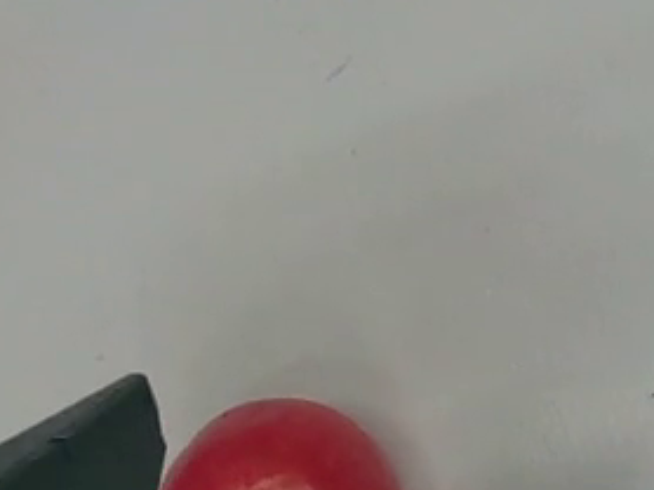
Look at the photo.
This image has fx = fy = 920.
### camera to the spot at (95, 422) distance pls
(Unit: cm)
about 12.4 cm

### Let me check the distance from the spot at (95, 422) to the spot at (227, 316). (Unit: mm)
about 228 mm

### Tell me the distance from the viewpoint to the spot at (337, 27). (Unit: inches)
about 14.8 in

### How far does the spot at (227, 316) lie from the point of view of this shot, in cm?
about 35.2 cm

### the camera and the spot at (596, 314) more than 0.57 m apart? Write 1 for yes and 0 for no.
0

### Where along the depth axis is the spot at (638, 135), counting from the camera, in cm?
about 32.2 cm

